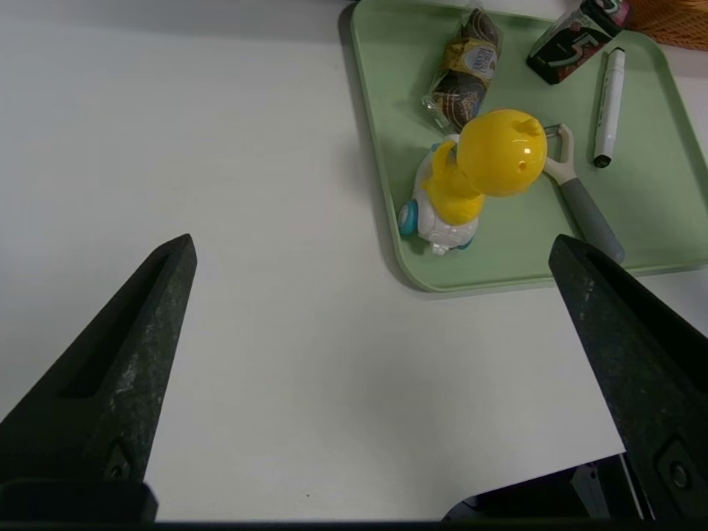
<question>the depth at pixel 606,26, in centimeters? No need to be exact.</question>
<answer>Looking through the camera, pixel 606,26 is about 41 centimeters away.</answer>
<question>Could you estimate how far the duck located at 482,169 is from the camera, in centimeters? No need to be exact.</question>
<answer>Measured from the camera, the duck located at 482,169 is 29 centimeters away.</answer>
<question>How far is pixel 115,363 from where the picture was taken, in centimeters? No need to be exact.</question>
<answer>Pixel 115,363 has a depth from the camera of 8 centimeters.</answer>
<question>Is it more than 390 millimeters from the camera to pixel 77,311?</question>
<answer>nope</answer>
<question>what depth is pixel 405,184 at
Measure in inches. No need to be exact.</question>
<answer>From the viewpoint of this photo, pixel 405,184 is 15 inches away.</answer>
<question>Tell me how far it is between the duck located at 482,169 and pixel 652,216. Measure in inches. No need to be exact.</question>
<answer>The distance separating the duck located at 482,169 and pixel 652,216 is roughly 11 inches.</answer>
